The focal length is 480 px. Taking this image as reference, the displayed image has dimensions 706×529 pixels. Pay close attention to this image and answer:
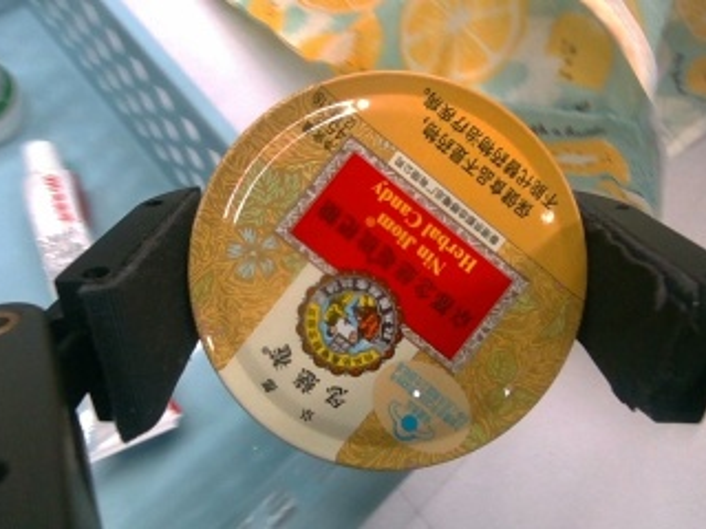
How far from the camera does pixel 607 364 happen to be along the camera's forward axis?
7.7cm

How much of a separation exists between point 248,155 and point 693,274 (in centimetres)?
6.5

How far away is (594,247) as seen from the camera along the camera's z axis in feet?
0.256

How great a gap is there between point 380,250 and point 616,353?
4.0 cm

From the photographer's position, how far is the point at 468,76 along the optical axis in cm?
20.6

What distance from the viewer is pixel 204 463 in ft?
0.587

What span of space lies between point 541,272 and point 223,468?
0.492 feet

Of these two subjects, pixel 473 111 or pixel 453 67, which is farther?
pixel 453 67

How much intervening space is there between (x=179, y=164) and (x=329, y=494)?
141 millimetres

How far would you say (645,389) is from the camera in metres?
0.070

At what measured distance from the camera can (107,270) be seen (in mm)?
62

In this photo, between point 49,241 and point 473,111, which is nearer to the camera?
point 473,111

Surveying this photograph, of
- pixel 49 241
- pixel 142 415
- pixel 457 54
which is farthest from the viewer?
pixel 457 54

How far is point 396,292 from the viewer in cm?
7.5

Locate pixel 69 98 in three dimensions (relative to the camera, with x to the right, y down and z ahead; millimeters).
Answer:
(-135, -80, 224)

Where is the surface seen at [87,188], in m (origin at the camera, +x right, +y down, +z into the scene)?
(-0.118, -0.034, 0.210)

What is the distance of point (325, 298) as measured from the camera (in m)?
0.074

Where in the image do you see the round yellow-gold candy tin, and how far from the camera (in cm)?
[389, 270], 7.5 cm
